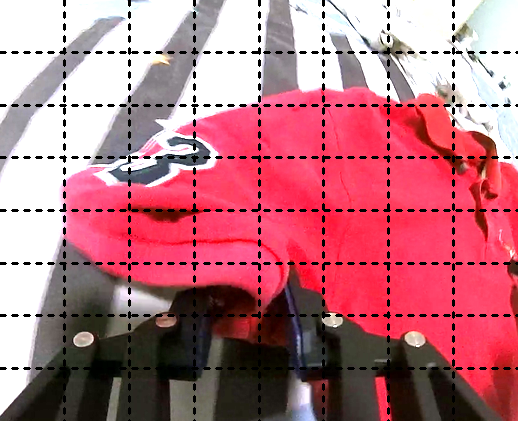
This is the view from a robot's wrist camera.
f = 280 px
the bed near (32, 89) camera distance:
15 cm.
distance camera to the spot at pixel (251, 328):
11 cm.
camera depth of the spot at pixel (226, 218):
10 cm.
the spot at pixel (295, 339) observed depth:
7 cm.
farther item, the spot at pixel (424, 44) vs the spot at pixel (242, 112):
The spot at pixel (424, 44).
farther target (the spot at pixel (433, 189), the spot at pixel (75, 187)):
The spot at pixel (433, 189).
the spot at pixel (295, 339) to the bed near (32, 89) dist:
25 cm.
